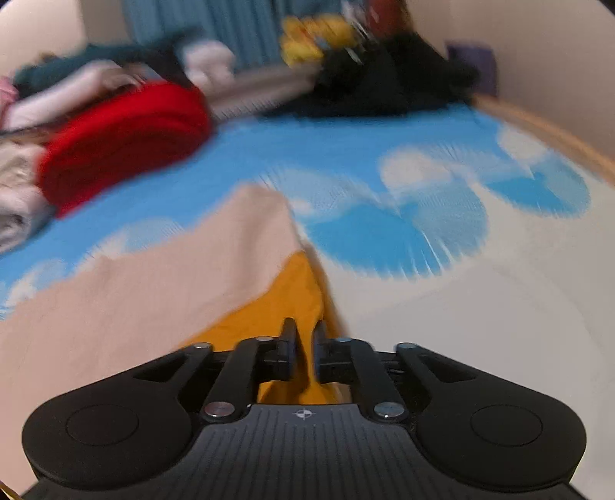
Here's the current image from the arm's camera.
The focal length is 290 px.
What's the distance to the spot at pixel (320,12) from the camera position?
Answer: Somewhere near 133.9 cm.
camera to the spot at pixel (184,27) distance pls
Answer: It's about 58.5 cm away.
What distance separates the spot at pixel (408,106) from the camera?
Answer: It's about 63.7 cm away.
Which object, the spot at pixel (421,91) or the spot at pixel (317,120), has more distance to the camera?
Answer: The spot at pixel (317,120), by depth.
Can you measure the spot at pixel (320,12) to the spot at pixel (502,240)?
Answer: They're about 188.5 cm apart.
Need the closer of the spot at pixel (364,42) and the spot at pixel (502,240) to the camera.
Answer: That would be the spot at pixel (502,240).
how far between the spot at pixel (408,106) and the spot at pixel (421,91)
Answer: The distance is about 7.7 cm.
